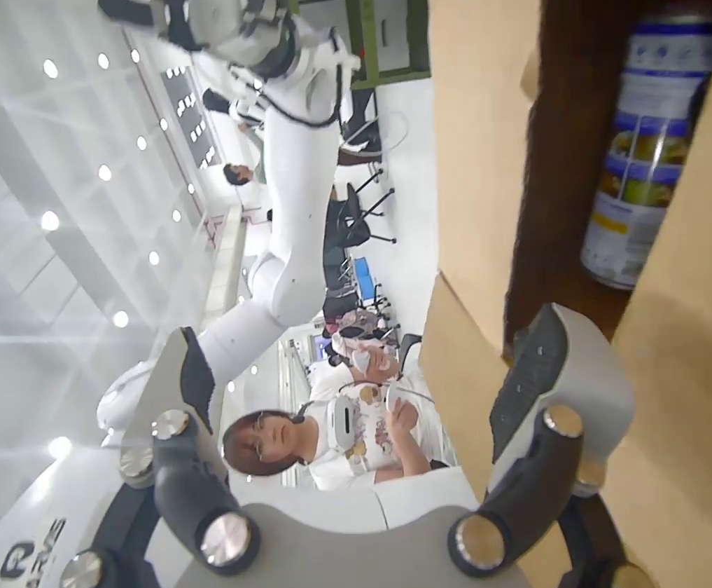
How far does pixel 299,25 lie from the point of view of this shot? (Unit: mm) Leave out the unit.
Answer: 345
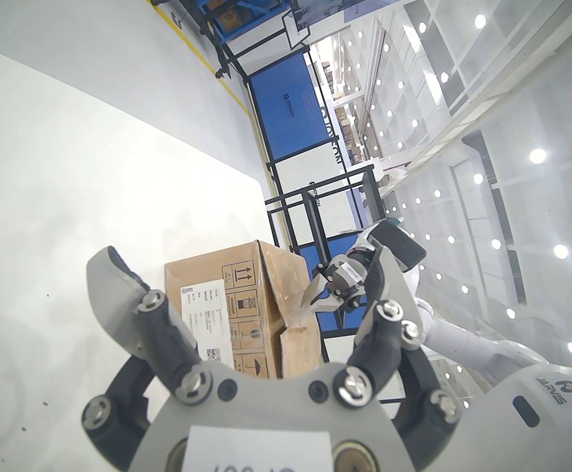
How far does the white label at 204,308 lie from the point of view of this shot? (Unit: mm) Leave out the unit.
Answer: 279
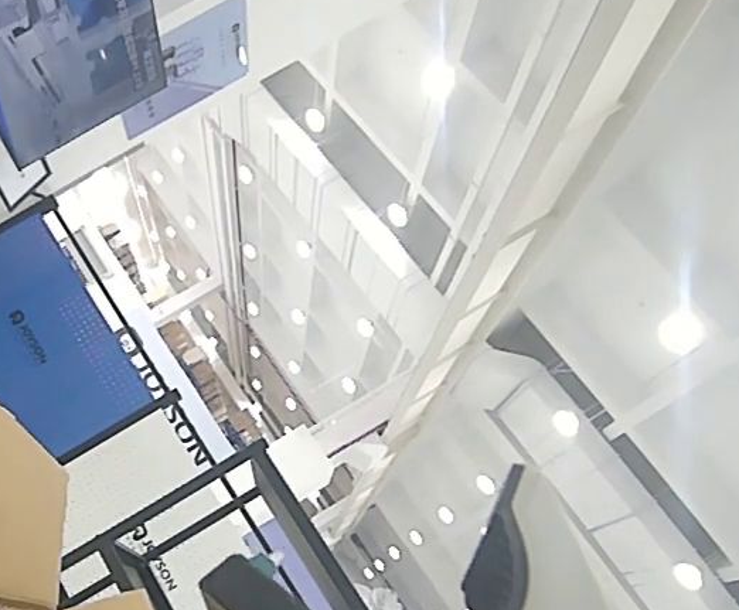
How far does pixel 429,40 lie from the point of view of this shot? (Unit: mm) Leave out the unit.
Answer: 5223
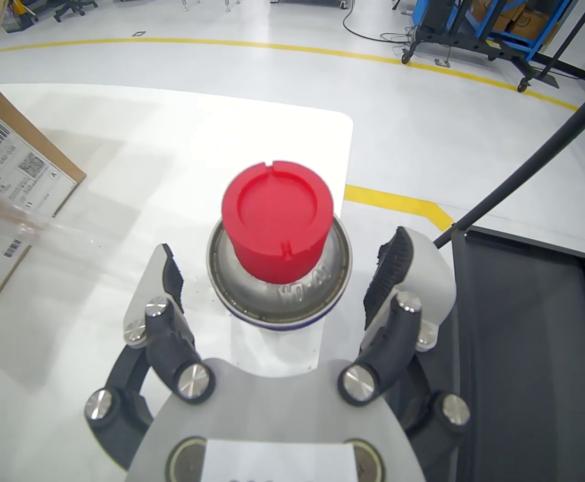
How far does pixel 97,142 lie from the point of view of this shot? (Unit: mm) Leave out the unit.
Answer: 357
